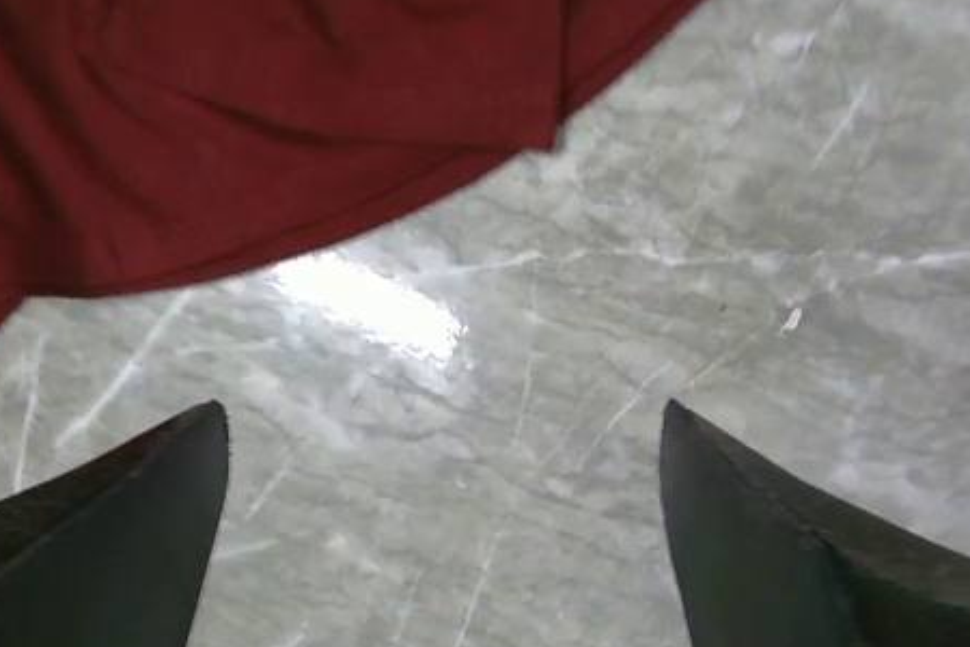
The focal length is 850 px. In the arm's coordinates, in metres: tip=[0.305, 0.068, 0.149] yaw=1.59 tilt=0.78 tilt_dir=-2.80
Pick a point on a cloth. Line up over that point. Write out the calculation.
Cloth: at (91, 50)
Spot straight below the gripper: (588, 316)
Gap right in the picture ≈ -0.189 m
Gap up in the picture ≈ 0.096 m
Picture right, in the arm's axes = (cos(yaw), sin(yaw)) = (cos(1.59), sin(1.59)) = (-0.019, 1.000)
Picture up, in the arm's axes = (-sin(yaw), cos(yaw)) = (-1.000, -0.019)
Move = gap right × picture right + gap up × picture up = -0.189 × (-0.019, 1.000) + 0.096 × (-1.000, -0.019) = (-0.092, -0.191) m
Target = tip + move = (0.305, 0.068) + (-0.092, -0.191) = (0.213, -0.123) m
Length of the move = √((-0.092)² + (-0.191)²) = 0.212 m
Already lined up (within 0.02 m)? 0.212 ≥ 0.02, so no
